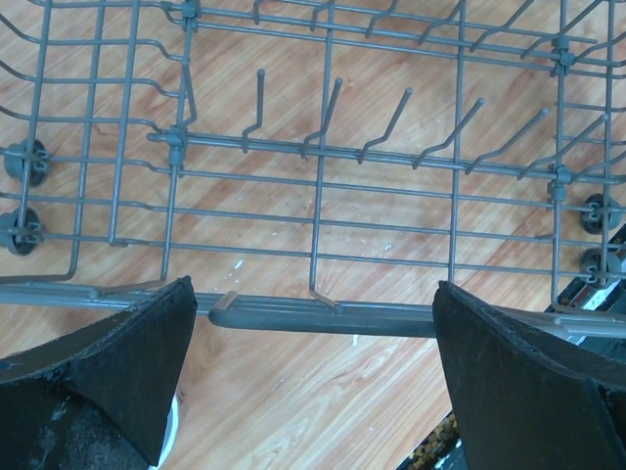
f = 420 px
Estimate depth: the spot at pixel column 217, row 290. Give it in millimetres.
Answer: 342 mm
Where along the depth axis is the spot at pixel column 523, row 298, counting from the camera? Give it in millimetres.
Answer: 368 mm
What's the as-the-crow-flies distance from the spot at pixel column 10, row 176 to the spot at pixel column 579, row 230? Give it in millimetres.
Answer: 486 mm
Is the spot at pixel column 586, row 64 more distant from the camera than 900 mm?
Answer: no
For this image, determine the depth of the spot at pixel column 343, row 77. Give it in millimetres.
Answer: 369 mm
